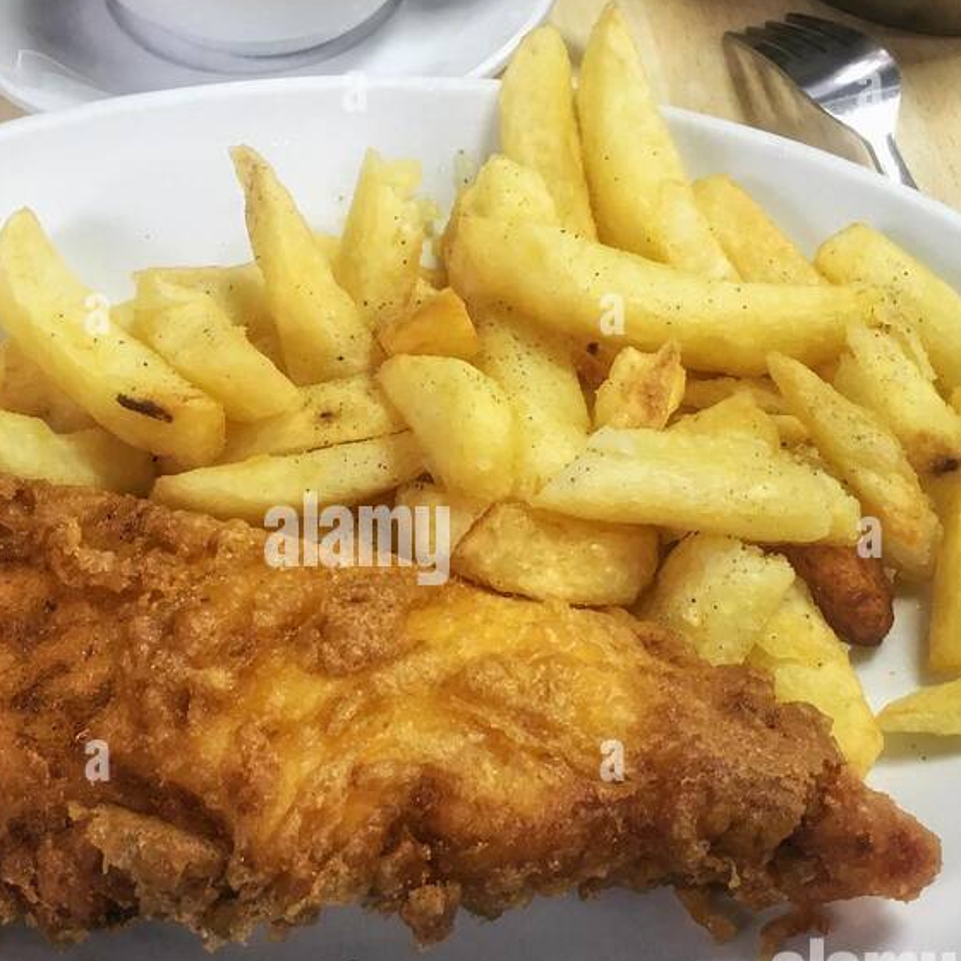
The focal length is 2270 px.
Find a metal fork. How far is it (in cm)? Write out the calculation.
Location: (826, 84)
Endpoints: (730, 31), (913, 179)
Size in pixels = sqrt((913 - 730)**2 + (179 - 31)**2) = 235 px
Real size ~ 5.3 cm
Depth = focal length * real size / size in pixels = 2270 * 5.3 / 235 = 51.2 cm
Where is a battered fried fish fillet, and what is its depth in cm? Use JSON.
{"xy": [199, 702], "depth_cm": 36.3}
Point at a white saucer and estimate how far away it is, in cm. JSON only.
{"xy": [95, 55], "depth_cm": 52.3}
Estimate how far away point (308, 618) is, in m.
0.372
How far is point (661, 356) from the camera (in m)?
0.400
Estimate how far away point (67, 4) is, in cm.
53.4
